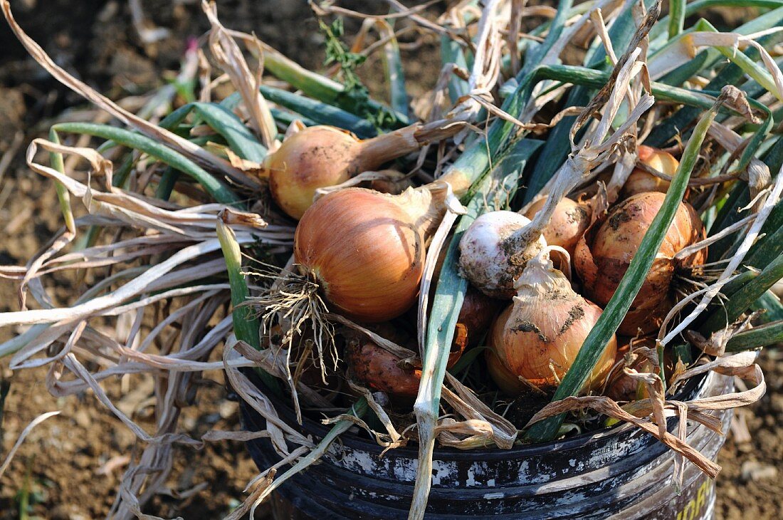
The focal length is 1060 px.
The onion at (369, 247) appears at a camera distance of 64 cm.
In camera coordinates, the bucket rim at (455, 451) has a depth of 61 cm.
The distance between the lens and the onion with dirt at (542, 332) is 62 cm.
The z-distance from the camera to the large onion at (327, 162) is 72 cm.
Of the two, the point at (43, 443) and the small green plant at (351, 78), the one nearest the camera is the small green plant at (351, 78).
